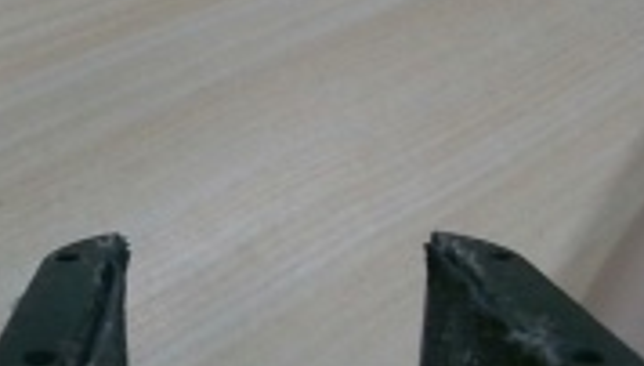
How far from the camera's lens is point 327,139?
188mm

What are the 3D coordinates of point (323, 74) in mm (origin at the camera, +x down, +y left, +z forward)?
(-27, 0, 200)

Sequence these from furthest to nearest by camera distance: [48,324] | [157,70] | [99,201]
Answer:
[157,70]
[99,201]
[48,324]

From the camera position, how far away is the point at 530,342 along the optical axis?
7.8 cm

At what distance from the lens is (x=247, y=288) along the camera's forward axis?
0.159 metres

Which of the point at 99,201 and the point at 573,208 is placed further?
the point at 573,208

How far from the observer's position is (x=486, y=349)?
0.086 metres

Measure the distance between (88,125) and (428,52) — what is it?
0.313 feet

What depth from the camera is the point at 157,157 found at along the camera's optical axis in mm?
169

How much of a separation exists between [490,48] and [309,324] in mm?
105

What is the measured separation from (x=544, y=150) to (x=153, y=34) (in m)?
0.103

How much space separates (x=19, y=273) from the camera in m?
0.143

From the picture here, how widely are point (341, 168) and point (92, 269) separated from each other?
0.100 m

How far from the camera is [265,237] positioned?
0.167m

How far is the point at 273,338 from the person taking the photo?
0.154 m

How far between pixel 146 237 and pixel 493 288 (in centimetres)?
8.7

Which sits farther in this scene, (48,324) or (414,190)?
(414,190)

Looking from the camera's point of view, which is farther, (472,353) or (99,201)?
(99,201)

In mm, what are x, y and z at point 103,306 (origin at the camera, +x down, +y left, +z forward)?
(14, 25, 85)

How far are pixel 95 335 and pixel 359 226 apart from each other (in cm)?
10.3

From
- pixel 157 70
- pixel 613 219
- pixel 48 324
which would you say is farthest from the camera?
pixel 613 219

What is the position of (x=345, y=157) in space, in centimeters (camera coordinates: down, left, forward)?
(-0.6, -0.5, 18.7)

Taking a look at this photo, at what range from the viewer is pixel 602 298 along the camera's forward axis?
0.618 ft
